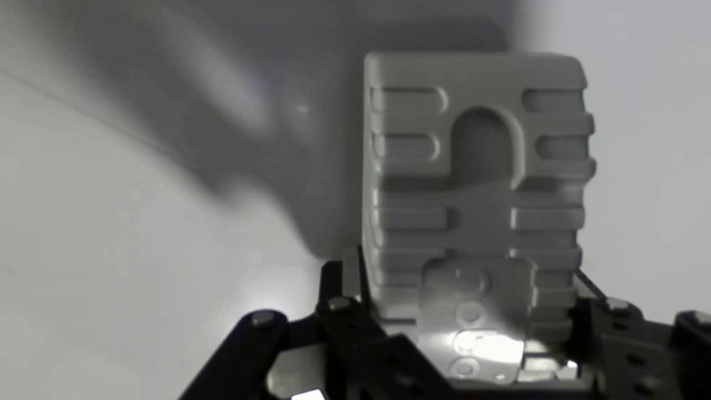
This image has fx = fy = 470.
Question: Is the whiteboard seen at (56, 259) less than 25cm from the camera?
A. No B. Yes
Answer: B.

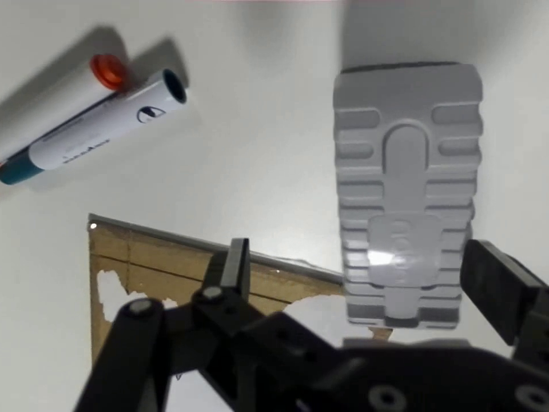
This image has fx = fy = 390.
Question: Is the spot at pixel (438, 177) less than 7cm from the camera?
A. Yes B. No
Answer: B.

